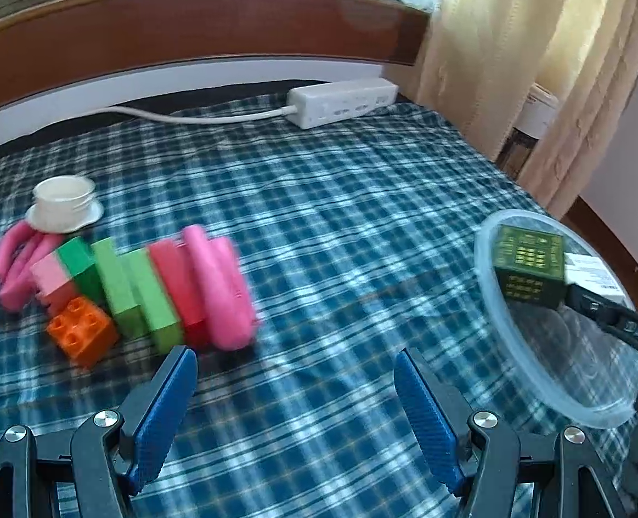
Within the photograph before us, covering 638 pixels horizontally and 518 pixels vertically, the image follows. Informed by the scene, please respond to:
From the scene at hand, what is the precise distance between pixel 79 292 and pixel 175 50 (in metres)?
0.338

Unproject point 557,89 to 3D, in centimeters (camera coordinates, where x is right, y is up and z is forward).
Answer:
(62.5, 43.3, 62.7)

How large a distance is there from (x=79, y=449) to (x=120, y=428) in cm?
1.3

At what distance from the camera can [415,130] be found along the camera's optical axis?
0.440 metres

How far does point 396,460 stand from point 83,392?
177mm

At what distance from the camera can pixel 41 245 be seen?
0.579 ft

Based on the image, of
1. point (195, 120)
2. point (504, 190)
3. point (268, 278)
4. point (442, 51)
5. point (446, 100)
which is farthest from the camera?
point (446, 100)

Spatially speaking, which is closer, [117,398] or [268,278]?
[117,398]

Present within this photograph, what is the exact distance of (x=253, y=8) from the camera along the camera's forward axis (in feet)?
1.123

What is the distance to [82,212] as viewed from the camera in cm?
20.4

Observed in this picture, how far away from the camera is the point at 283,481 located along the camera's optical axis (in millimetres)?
141

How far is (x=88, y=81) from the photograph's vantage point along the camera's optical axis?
303 millimetres

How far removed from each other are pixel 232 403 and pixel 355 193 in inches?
8.38

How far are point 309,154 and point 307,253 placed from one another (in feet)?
0.456

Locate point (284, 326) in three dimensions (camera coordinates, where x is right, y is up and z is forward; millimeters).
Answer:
(-21, -41, 201)

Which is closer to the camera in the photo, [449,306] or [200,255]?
[200,255]

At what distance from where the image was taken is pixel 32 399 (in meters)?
0.128

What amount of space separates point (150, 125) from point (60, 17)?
190mm

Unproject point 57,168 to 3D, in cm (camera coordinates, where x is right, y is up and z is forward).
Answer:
(-26.4, 9.4, 25.9)

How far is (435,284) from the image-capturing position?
0.814 ft

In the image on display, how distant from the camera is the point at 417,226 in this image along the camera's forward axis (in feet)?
0.948

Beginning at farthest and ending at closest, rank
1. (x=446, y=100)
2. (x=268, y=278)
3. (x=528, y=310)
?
(x=446, y=100), (x=528, y=310), (x=268, y=278)
